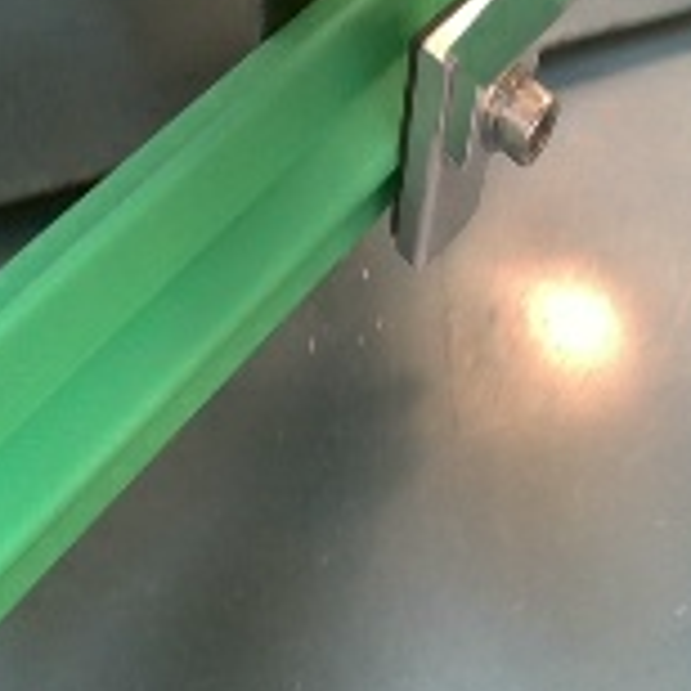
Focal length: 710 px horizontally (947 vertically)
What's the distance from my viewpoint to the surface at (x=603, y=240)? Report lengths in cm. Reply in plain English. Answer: From where the picture was taken, the surface at (x=603, y=240) is about 21.6 centimetres away.
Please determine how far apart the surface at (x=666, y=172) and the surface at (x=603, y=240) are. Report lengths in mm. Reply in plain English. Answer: The straight-line distance between the surface at (x=666, y=172) and the surface at (x=603, y=240) is 33 millimetres.
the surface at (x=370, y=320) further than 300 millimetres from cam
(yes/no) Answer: No.
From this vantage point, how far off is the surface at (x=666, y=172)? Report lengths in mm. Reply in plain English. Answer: From the viewpoint of this photo, the surface at (x=666, y=172) is 228 millimetres away.
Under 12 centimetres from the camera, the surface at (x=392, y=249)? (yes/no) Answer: No.
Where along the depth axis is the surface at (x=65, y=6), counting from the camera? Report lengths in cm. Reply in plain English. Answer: The z-distance from the camera to the surface at (x=65, y=6) is 19.2 centimetres.
